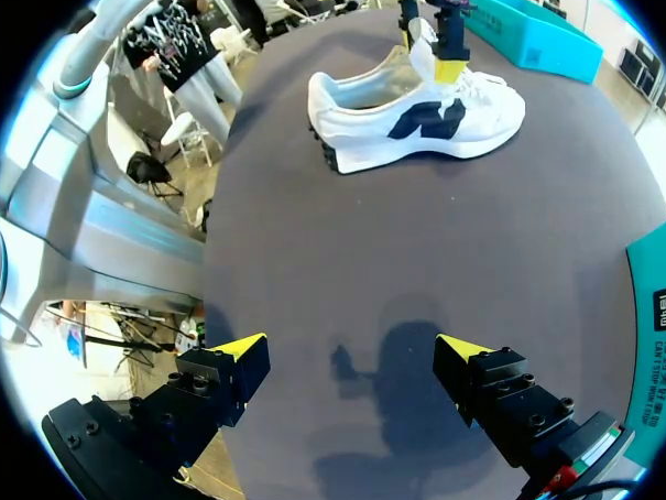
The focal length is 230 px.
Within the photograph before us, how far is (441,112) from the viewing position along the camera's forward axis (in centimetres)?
19.6

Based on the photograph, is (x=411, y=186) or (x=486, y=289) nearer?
(x=486, y=289)

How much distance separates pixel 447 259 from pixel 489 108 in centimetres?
18.7

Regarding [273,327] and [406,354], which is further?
[273,327]

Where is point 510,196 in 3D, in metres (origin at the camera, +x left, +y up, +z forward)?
(-0.206, 0.065, 0.208)

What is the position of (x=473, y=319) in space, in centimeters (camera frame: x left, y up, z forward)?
(-13.9, -7.0, 19.2)

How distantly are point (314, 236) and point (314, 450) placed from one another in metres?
0.268

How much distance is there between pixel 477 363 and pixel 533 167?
0.290 m

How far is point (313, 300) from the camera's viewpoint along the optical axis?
0.254m

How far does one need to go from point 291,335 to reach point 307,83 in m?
0.466

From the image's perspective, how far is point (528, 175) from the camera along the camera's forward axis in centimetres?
20.4

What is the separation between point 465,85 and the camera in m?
0.168

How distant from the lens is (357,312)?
9.24 inches

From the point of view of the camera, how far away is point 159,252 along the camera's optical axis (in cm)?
48.7

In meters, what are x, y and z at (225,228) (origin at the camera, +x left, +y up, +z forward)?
(0.169, 0.034, 0.335)

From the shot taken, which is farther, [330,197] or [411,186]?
[330,197]

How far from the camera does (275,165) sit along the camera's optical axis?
1.102 feet

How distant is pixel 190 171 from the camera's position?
1837mm

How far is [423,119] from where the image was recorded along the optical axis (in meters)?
0.204

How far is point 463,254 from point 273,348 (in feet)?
0.787

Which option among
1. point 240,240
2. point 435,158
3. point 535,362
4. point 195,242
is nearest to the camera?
point 535,362

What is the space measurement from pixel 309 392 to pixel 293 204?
23.4 cm

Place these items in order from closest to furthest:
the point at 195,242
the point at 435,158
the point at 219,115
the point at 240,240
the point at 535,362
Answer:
the point at 535,362 < the point at 435,158 < the point at 240,240 < the point at 195,242 < the point at 219,115
